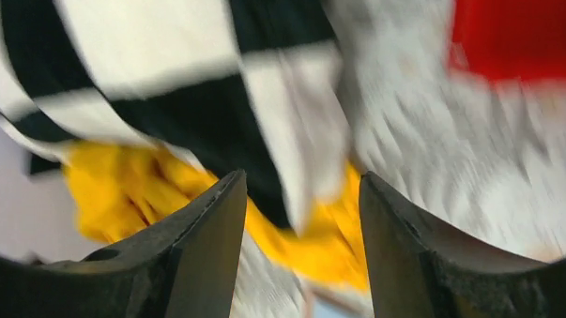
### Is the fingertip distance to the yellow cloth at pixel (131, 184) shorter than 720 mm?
Yes

